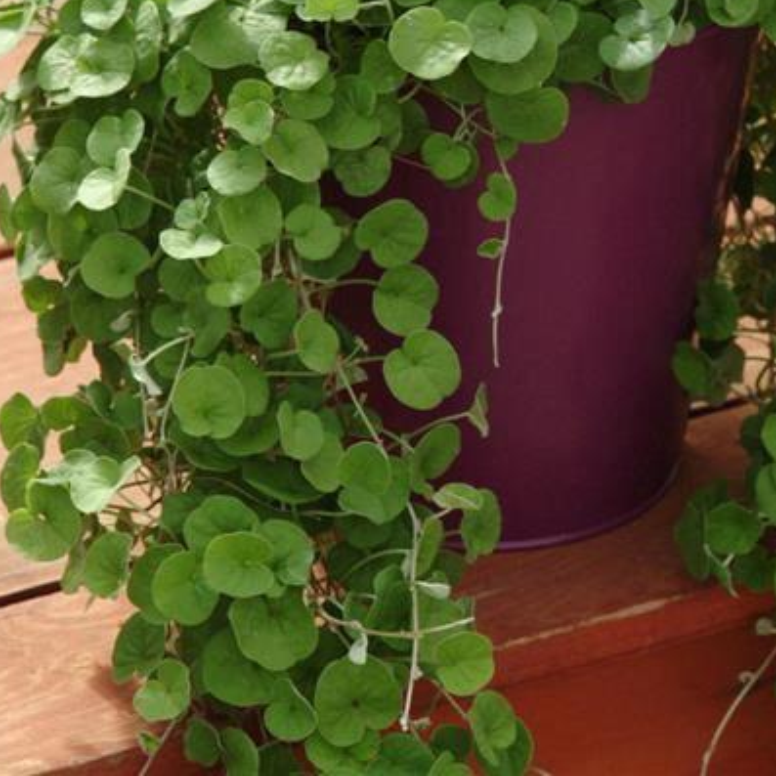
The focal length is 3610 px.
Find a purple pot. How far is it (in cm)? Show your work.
Position in the image: (583, 296)
Edges: (505, 546), (712, 30)
Span in pixels = √((712 − 505)² + (546 − 30)²) = 556 px
Physical span ≈ 16.9 cm
Depth = focal length × physical span ÷ span in pixels = 3610 × 16.9 ÷ 556 = 109.7 cm
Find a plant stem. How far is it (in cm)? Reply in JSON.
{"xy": [735, 706], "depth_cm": 111.1}
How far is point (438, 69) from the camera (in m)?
1.00
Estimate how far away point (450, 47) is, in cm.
100.8
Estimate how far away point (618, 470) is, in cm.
114.1
